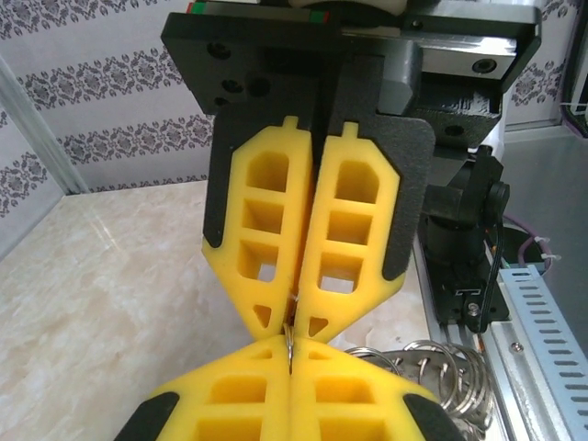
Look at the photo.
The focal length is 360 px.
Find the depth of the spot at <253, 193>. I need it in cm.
9.6 cm
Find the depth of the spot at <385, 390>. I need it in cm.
6.6 cm
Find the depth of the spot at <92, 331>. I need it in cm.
47.0 cm
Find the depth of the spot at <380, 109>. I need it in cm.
9.1 cm
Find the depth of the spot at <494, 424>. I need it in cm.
29.7 cm
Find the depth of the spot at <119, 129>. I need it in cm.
76.0 cm
